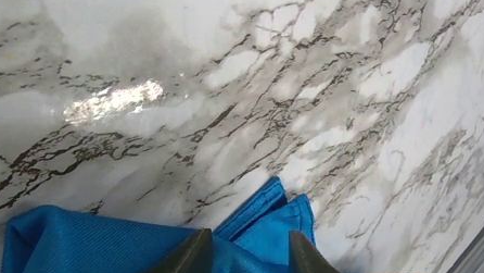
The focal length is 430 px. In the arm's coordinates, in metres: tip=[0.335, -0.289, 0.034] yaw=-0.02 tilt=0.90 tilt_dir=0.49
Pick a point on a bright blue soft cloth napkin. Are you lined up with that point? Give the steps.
Bright blue soft cloth napkin: at (66, 259)
Going straight down, the gripper lands at: (212, 220)
Gap right in the picture ≈ -0.057 m
Gap up in the picture ≈ 0.021 m (measured in the arm's xy plane; from this camera angle, the point appears below the landing spot)
Picture right, in the arm's axes = (cos(yaw), sin(yaw)) = (cos(-0.02), sin(-0.02)) = (1.000, -0.020)
Picture up, in the arm's axes = (-sin(yaw), cos(yaw)) = (0.020, 1.000)
Move = gap right × picture right + gap up × picture up = -0.057 × (1.000, -0.020) + 0.021 × (0.020, 1.000) = (-0.057, 0.022) m
Target = tip + move = (0.335, -0.289) + (-0.057, 0.022) = (0.278, -0.267) m
Length of the move = √((-0.057)² + 0.022²) = 0.061 m
Lined up (within 0.02 m)? 0.061 ≥ 0.02, so no
